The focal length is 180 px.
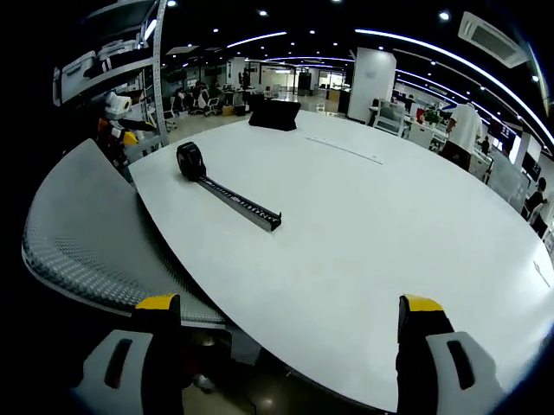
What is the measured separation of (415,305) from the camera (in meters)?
0.07

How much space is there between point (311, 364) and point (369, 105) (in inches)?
230.29

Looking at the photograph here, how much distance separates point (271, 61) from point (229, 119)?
3453 mm

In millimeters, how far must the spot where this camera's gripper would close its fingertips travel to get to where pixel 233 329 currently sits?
109

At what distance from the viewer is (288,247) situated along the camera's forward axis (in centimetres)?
26.7

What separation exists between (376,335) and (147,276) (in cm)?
31.1

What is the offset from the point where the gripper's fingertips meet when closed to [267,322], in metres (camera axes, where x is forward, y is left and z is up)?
(0.056, 0.023, -0.063)

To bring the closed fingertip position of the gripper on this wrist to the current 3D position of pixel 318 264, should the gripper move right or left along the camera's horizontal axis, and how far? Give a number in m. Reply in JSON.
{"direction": "right", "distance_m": 0.044}

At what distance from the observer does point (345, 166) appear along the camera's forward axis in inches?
19.29

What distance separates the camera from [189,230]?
28.2 cm

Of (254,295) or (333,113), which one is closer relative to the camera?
(254,295)

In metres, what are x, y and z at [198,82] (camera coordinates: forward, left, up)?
(4.100, 2.619, 3.962)

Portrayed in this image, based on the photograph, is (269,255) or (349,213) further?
(349,213)

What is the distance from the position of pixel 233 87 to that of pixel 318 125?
513.0cm

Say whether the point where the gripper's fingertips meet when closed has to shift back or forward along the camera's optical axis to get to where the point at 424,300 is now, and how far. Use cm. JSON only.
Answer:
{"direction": "back", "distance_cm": 4.9}

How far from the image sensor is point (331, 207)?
1.123 feet

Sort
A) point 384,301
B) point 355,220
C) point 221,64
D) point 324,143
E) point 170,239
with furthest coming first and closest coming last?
point 221,64 > point 324,143 > point 355,220 > point 170,239 > point 384,301

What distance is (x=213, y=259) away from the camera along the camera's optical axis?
242 mm

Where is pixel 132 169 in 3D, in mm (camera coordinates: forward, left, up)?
(470, 535, 150)

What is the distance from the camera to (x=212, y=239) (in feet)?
0.89

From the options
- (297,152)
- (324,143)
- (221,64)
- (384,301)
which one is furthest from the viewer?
(221,64)

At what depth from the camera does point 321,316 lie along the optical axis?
0.19 meters

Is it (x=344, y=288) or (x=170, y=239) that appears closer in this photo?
(x=344, y=288)

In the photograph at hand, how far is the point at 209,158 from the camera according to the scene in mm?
501

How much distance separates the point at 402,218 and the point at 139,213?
1.871 ft

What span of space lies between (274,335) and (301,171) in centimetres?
37.1

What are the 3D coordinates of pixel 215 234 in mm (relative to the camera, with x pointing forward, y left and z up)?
(278, 111, -36)
